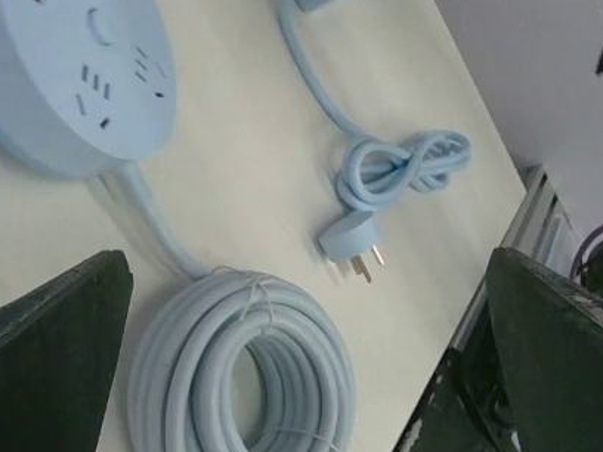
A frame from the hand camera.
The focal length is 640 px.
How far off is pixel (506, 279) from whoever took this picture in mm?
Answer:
133
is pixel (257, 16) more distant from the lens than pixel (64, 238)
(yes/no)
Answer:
yes
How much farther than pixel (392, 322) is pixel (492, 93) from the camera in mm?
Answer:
340
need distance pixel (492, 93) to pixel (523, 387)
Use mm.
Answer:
689
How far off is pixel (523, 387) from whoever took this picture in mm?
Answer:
124
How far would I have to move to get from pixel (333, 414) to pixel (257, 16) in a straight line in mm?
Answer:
249
